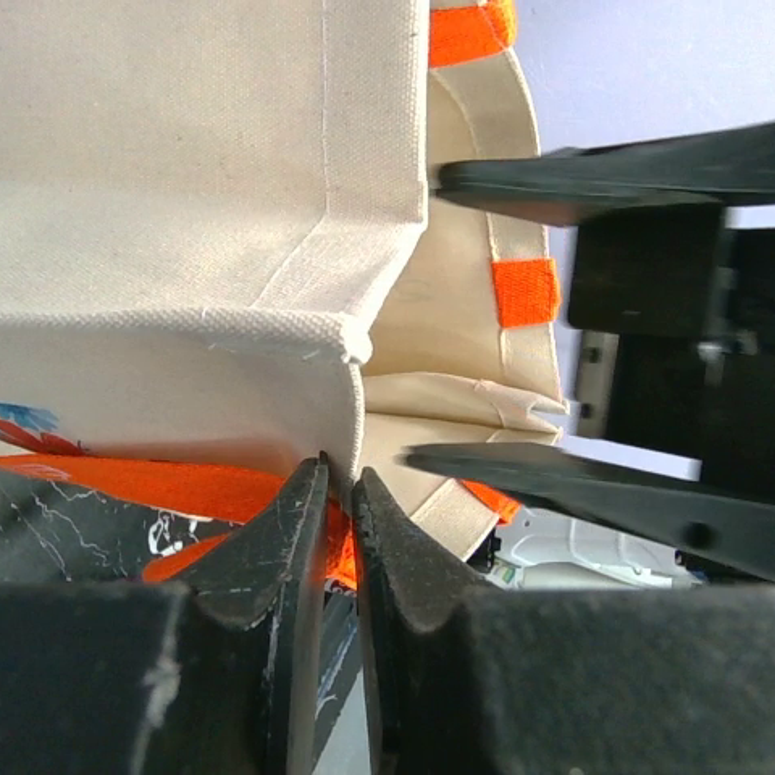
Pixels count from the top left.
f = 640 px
With 12 cm more along my pointing direction, would I still be short of the orange strap @ (527,289)?
Answer:
yes
To get my fingers lined up with the canvas bag @ (136,370), which way and how far do I move sideways in centimetres?
Answer:
4.3 left
Forward gap along the approach axis between gripper tips and the canvas bag @ (136,370) in centimetres?
Answer:
0.9
Would you say the orange strap @ (527,289) is left or right of the gripper?
Answer:
right
